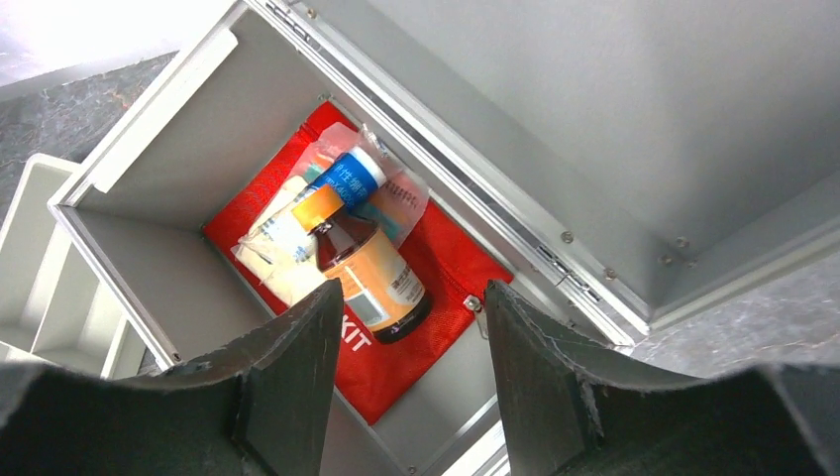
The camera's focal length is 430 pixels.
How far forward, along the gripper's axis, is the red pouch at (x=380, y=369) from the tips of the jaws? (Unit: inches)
1.2 inches.

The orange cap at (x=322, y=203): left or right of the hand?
Left.

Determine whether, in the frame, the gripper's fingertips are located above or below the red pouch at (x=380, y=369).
Above.

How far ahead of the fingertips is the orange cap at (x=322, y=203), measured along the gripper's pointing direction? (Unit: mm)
92 millimeters.

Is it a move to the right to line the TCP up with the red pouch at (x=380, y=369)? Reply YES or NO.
NO.

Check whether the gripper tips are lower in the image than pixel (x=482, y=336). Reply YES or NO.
NO.

